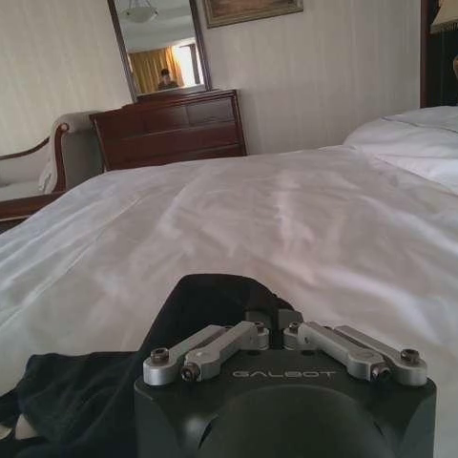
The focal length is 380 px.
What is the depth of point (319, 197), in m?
0.78
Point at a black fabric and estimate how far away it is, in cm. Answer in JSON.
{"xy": [73, 398], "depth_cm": 33.4}
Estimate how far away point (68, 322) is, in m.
0.49
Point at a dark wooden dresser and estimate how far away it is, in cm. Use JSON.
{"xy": [191, 126], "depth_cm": 289.5}
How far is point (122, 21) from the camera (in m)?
3.01
